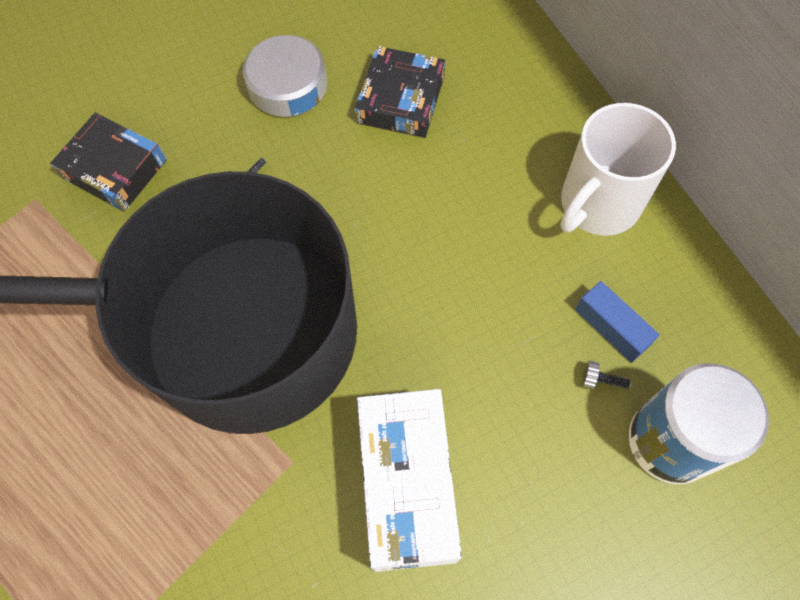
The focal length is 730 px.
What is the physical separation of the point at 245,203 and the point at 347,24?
0.950 ft

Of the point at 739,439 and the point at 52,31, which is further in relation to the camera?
the point at 52,31

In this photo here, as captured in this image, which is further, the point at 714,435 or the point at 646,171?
the point at 646,171

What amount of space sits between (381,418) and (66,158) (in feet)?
1.378

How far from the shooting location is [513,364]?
663 mm

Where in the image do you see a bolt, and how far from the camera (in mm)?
[602, 377], 641 mm

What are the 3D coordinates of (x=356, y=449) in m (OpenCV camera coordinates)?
(-0.038, 0.130, 0.636)

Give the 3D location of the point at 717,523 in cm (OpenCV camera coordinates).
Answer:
(26.3, 18.5, 60.7)

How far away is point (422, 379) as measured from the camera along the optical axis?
66.0 centimetres

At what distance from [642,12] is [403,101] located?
0.239m

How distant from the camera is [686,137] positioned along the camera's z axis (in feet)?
2.260

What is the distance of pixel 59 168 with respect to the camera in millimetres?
720

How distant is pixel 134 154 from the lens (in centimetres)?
72.4

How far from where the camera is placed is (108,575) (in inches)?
23.62

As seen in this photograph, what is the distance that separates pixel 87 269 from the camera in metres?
0.708

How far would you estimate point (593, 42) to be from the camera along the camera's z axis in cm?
76.0

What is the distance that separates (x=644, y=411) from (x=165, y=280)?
44.2 cm

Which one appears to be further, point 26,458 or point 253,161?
point 253,161
